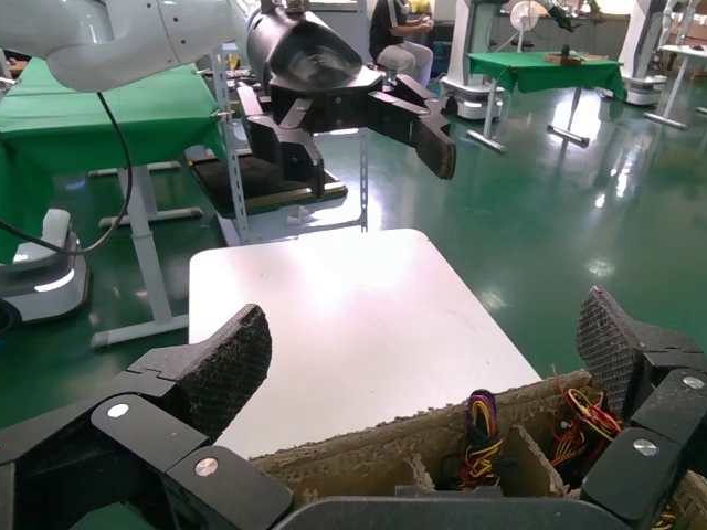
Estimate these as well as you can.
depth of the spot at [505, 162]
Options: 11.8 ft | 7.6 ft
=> 11.8 ft
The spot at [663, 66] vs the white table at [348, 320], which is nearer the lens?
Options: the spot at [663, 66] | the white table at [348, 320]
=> the white table at [348, 320]
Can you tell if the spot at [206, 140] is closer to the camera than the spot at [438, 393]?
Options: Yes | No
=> No
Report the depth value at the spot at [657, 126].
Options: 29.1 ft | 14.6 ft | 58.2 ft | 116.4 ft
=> 14.6 ft
